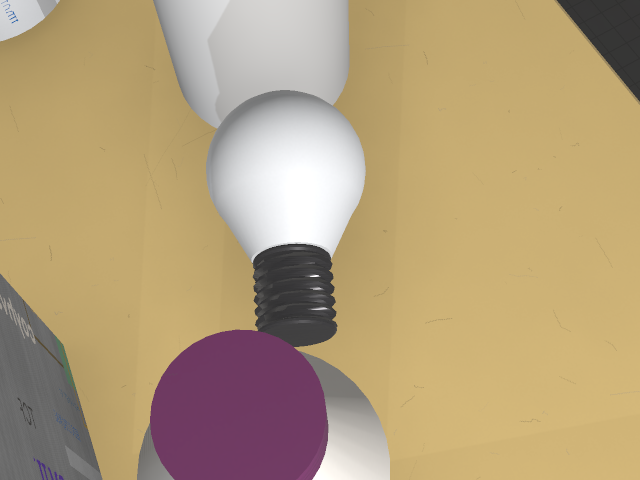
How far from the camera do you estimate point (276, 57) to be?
0.333 m

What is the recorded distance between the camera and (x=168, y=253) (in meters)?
0.364

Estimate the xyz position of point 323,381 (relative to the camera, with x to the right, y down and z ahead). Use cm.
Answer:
(0.1, 2.9, 21.1)

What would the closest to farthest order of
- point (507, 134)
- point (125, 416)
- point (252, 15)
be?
point (252, 15) < point (125, 416) < point (507, 134)

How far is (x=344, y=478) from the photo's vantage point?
200 millimetres

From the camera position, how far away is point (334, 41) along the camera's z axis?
1.149 feet

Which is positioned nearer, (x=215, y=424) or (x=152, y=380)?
(x=215, y=424)

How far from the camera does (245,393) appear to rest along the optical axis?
17.7 centimetres

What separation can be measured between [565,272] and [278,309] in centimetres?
10.5

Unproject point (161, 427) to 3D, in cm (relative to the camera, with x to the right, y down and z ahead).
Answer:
(-2.7, 3.2, 17.5)

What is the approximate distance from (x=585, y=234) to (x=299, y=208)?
0.351 ft

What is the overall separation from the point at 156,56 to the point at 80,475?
169 millimetres

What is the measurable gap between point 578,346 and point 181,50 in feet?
0.540

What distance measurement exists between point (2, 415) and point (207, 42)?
142mm

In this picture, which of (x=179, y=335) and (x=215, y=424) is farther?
(x=179, y=335)

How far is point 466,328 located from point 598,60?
11.8cm

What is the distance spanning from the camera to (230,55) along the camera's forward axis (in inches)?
13.02

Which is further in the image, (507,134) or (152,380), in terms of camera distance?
(507,134)

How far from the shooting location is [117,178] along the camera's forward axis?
1.233 feet

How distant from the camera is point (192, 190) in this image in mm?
373

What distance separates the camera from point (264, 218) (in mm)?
321

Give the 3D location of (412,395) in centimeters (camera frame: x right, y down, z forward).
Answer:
(3.0, 5.1, 34.0)

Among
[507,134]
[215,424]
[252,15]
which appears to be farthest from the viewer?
[507,134]
